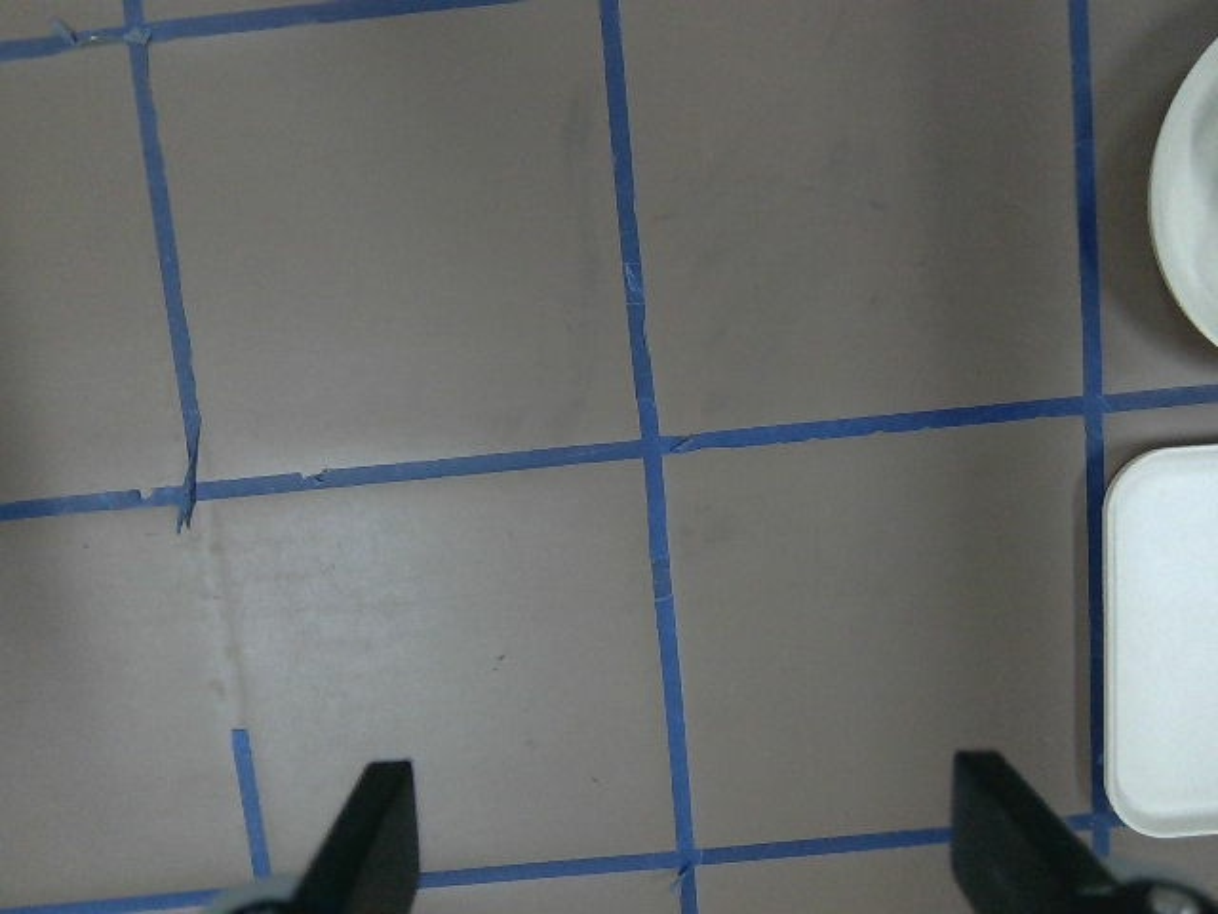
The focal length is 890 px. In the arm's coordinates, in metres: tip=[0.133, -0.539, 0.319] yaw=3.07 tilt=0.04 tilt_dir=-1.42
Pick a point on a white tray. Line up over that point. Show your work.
White tray: at (1161, 509)
Going straight down, the gripper lands at: (643, 521)
Gap right in the image ≈ 0.284 m
Gap up in the image ≈ 0.001 m
Image right, in the arm's axes = (cos(yaw), sin(yaw)) = (cos(3.07), sin(3.07)) = (-0.997, 0.072)
Image up, in the arm's axes = (-sin(yaw), cos(yaw)) = (-0.072, -0.997)
Move = gap right × image right + gap up × image up = 0.284 × (-0.997, 0.072) + 0.001 × (-0.072, -0.997) = (-0.283, 0.019) m
Goal = tip + move = (0.133, -0.539) + (-0.283, 0.019) = (-0.150, -0.520) m
Length of the move = √((-0.283)² + 0.019²) = 0.284 m
Lined up already (within 0.02 m)? 0.284 ≥ 0.02, so no
